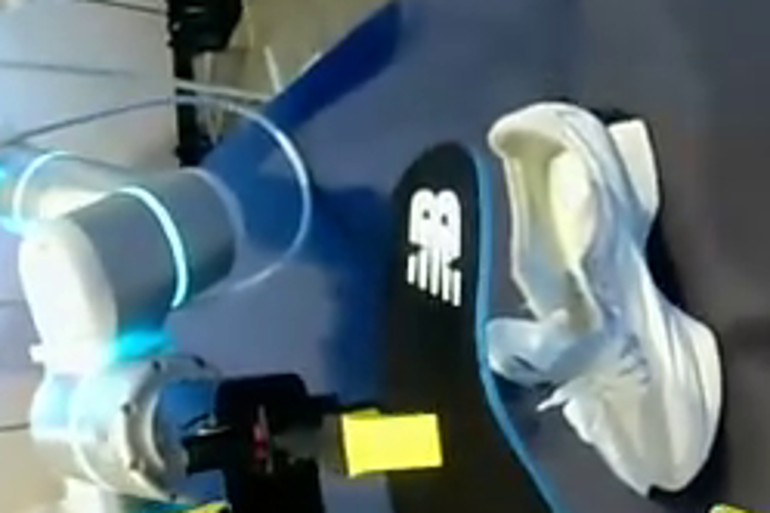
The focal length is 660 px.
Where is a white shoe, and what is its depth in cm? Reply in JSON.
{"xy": [626, 363], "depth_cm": 40.4}
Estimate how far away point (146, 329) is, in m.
0.431
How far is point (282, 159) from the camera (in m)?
0.782
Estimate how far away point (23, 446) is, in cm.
178.4
